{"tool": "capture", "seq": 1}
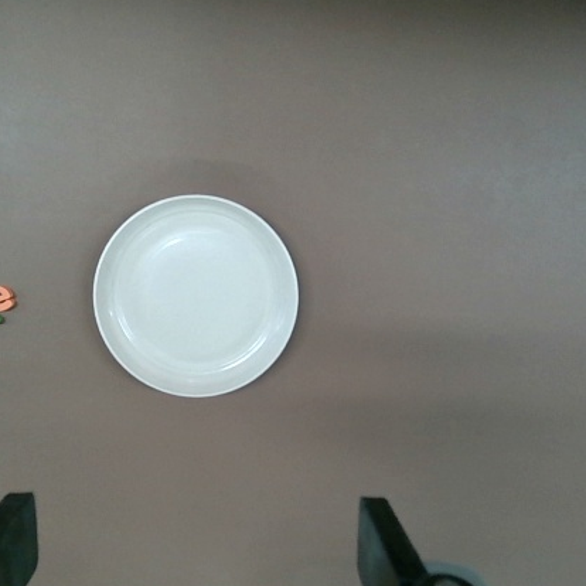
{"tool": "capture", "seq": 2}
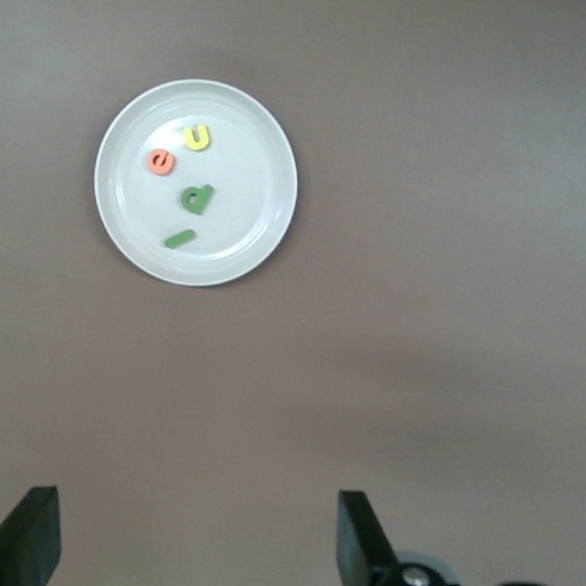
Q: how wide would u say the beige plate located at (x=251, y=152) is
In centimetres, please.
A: ~20.0 centimetres
